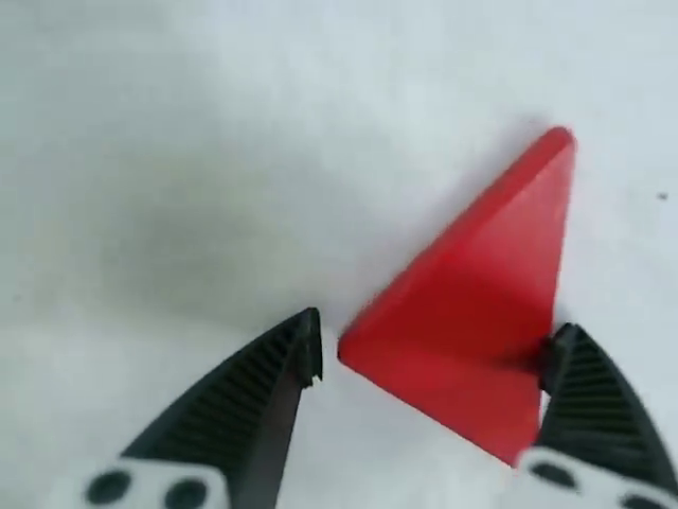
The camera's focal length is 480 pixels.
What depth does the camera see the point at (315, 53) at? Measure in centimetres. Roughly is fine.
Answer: Approx. 9 centimetres.
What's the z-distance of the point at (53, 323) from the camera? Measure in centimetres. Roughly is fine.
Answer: Approx. 12 centimetres.
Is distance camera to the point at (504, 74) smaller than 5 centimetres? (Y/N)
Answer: N.
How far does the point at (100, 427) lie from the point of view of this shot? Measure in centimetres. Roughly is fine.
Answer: Approx. 14 centimetres.
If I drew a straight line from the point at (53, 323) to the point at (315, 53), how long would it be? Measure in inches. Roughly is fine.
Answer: Approx. 4 inches.
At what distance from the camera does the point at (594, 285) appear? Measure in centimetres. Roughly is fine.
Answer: Approx. 11 centimetres.
